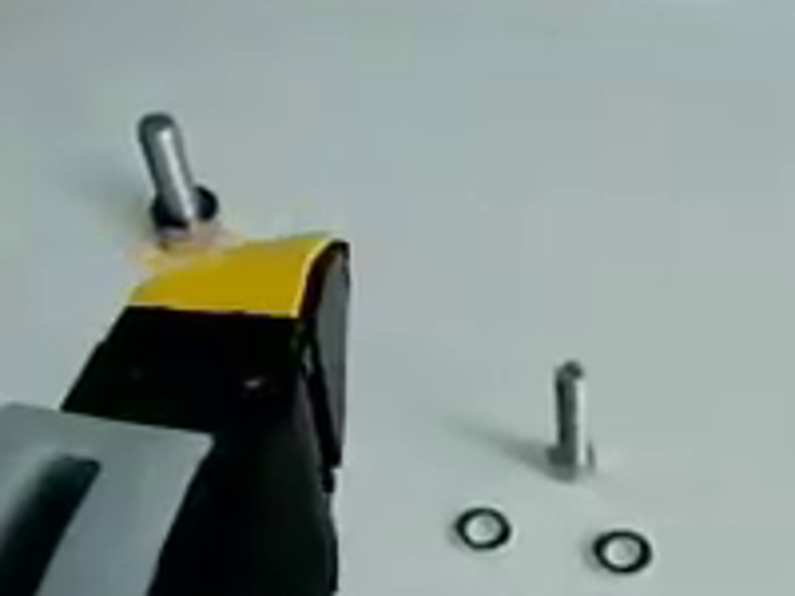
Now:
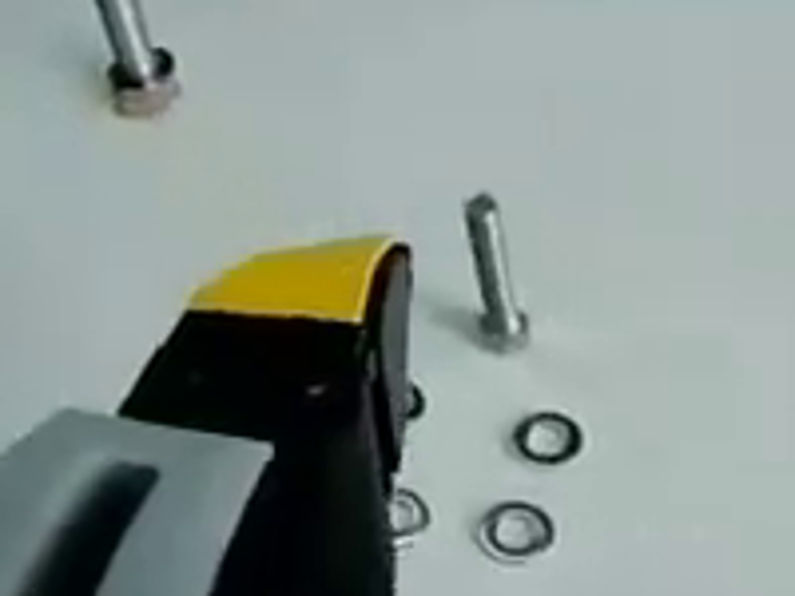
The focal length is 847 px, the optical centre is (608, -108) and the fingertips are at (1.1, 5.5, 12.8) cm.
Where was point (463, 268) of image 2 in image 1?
[542, 416]
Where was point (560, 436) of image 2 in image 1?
[632, 550]
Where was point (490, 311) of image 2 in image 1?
[562, 446]
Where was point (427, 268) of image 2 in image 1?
[499, 412]
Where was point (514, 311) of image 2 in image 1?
[584, 446]
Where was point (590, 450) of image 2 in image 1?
[659, 561]
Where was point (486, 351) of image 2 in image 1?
[558, 480]
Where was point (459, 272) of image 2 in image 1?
[536, 417]
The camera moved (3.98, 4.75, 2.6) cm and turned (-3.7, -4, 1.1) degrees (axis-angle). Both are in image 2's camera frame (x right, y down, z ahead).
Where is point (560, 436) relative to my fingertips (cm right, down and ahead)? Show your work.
In image 1: (632, 550)
Lens distortion: too large to triangulate
Depth by eye ≈ 19.5 cm
Right of the camera ≈ -1.3 cm
Down from the camera ≈ 14.8 cm
Offset = (right, down, depth) - fingertips = (-1.3, 14.8, 19.5) - (1.1, 5.5, 12.8) = (-2.4, 9.3, 6.7) cm
Would closing now pinch that exact spot? no
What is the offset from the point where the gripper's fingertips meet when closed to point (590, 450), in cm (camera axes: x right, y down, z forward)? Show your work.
In image 1: (659, 561)
Lens distortion: too large to triangulate
Depth by eye ≈ 19.0 cm
Right of the camera ≈ -0.5 cm
Down from the camera ≈ 14.9 cm
Offset = (right, down, depth) - fingertips = (-0.5, 14.9, 19.0) - (1.1, 5.5, 12.8) = (-1.6, 9.4, 6.2) cm
Would closing now pinch that exact spot? no
